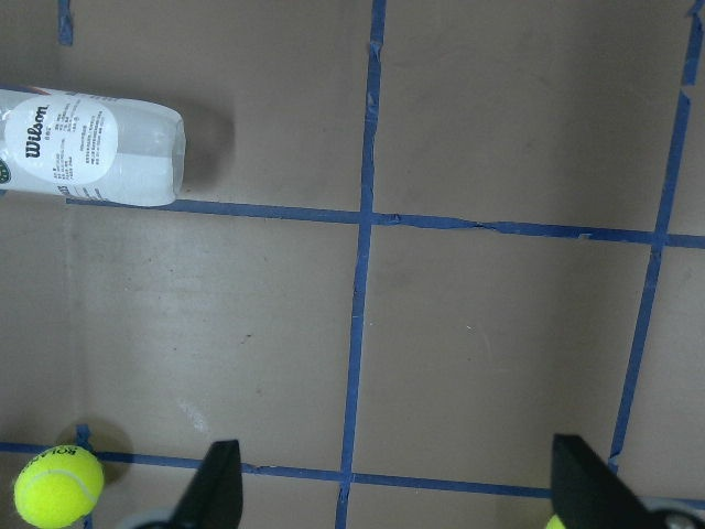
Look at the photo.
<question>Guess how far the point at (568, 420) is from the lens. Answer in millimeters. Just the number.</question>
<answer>445</answer>
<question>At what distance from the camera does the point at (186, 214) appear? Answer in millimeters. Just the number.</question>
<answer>422</answer>
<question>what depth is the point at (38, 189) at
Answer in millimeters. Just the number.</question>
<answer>366</answer>
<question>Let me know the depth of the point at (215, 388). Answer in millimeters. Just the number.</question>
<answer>453</answer>
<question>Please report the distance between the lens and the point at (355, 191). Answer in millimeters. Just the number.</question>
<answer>412</answer>
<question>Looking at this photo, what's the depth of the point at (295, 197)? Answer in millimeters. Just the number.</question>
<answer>415</answer>
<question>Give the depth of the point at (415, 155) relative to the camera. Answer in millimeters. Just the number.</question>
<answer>404</answer>
